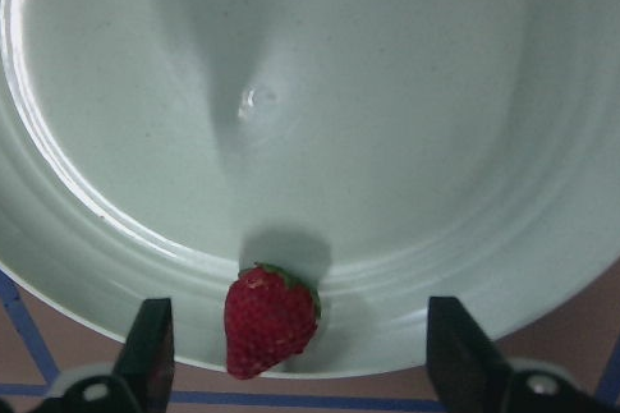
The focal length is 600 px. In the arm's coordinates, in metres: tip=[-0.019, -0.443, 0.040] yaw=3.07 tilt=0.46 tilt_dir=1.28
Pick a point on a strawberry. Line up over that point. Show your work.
Strawberry: at (271, 310)
Spot straight below the gripper: (308, 226)
Gap right in the picture ≈ -0.011 m
Gap up in the picture ≈ -0.020 m
Picture right, in the arm's axes = (cos(yaw), sin(yaw)) = (cos(3.07), sin(3.07)) = (-0.997, 0.072)
Picture up, in the arm's axes = (-sin(yaw), cos(yaw)) = (-0.072, -0.997)
Move = gap right × picture right + gap up × picture up = -0.011 × (-0.997, 0.072) + (-0.020) × (-0.072, -0.997) = (0.012, 0.019) m
New position = tip + move = (-0.019, -0.443) + (0.012, 0.019) = (-0.007, -0.424) m
Length of the move = √(0.012² + 0.019²) = 0.022 m
Lined up already (within 0.02 m)? 0.022 ≥ 0.02, so no
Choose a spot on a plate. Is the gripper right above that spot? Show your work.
Plate: at (373, 83)
Spot straight below the gripper: (308, 226)
Gap right in the picture ≈ 0.015 m
Gap up in the picture ≈ 0.051 m
Picture right, in the arm's axes = (cos(yaw), sin(yaw)) = (cos(3.07), sin(3.07)) = (-0.997, 0.072)
Picture up, in the arm's axes = (-sin(yaw), cos(yaw)) = (-0.072, -0.997)
Move = gap right × picture right + gap up × picture up = 0.015 × (-0.997, 0.072) + 0.051 × (-0.072, -0.997) = (-0.019, -0.050) m
New position = tip + move = (-0.019, -0.443) + (-0.019, -0.050) = (-0.038, -0.493) m
Length of the move = √((-0.019)² + (-0.050)²) = 0.053 m
Lined up (within 0.02 m)? 0.053 ≥ 0.02, so no
